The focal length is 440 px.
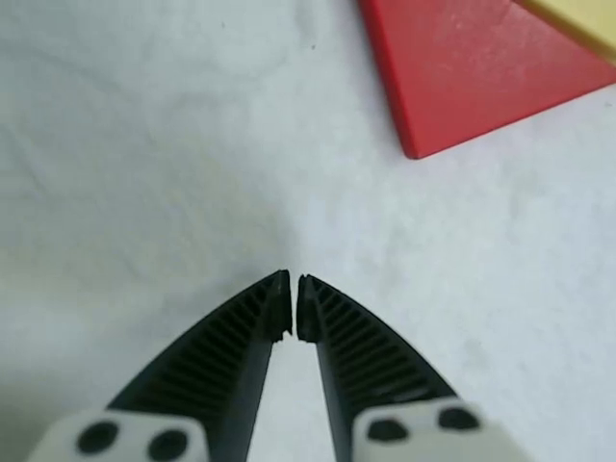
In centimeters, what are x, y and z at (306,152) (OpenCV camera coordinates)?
(0.1, -2.1, 12.8)

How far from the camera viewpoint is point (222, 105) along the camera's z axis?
12.1 centimetres

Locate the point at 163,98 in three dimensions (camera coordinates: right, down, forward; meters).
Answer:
(-0.038, -0.034, 0.119)

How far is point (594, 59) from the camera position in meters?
0.13

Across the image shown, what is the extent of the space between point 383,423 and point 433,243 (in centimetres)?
7.7

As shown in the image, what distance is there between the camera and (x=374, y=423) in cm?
7.4

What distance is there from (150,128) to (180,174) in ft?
0.05

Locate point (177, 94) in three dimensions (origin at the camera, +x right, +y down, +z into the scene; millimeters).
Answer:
(-34, -35, 119)

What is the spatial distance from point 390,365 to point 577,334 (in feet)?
0.33

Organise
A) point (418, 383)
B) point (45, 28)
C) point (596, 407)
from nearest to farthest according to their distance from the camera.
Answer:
point (418, 383), point (45, 28), point (596, 407)

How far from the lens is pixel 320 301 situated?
4.50 inches

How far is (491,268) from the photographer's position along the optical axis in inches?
5.65

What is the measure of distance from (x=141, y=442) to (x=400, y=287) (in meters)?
0.09

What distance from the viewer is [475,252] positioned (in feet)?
0.47

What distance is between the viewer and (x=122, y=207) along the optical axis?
122 millimetres

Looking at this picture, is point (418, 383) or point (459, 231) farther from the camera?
point (459, 231)

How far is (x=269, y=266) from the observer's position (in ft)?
0.44

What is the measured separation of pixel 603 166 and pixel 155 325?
151 millimetres

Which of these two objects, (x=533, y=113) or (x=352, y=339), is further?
(x=533, y=113)

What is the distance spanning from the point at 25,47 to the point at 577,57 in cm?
15.2

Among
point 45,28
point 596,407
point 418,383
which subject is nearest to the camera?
point 418,383

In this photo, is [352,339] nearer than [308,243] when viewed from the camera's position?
Yes

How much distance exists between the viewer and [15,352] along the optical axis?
0.409 ft
